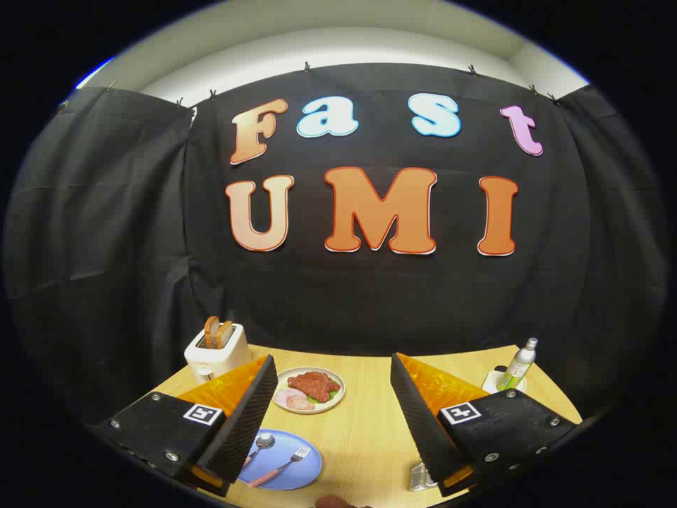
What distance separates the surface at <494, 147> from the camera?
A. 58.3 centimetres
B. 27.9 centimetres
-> A
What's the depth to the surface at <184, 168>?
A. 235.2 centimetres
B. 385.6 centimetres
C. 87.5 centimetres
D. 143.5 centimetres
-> C
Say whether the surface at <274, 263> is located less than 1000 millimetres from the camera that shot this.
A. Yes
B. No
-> A
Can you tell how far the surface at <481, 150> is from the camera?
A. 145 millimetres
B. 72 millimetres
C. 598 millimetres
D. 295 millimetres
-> C
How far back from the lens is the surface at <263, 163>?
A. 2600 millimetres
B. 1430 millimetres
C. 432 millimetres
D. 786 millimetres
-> D
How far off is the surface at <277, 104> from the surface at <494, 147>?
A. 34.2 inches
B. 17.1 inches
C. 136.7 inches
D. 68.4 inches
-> A
